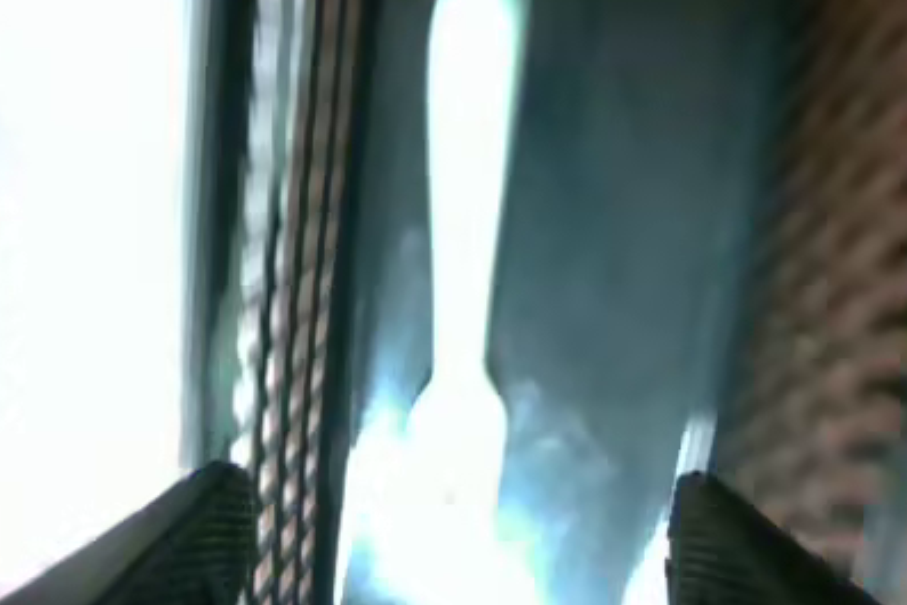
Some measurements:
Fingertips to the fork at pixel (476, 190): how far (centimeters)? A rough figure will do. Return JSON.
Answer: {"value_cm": 10}
